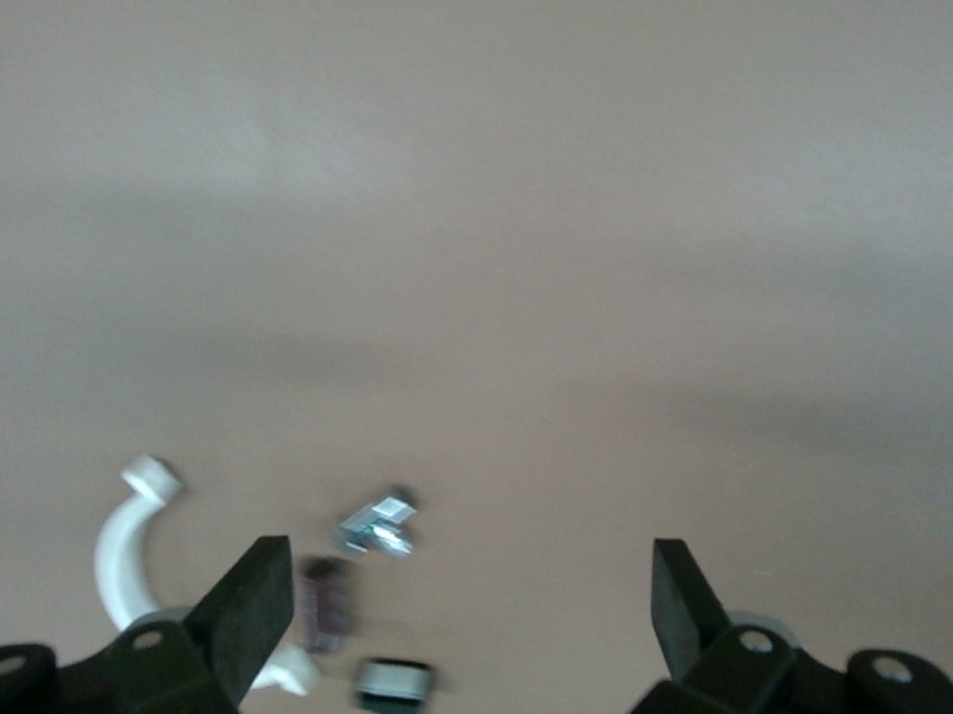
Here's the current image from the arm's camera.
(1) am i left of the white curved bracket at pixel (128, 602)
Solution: nope
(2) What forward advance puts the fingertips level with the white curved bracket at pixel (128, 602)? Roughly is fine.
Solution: I'd say 27 centimetres.
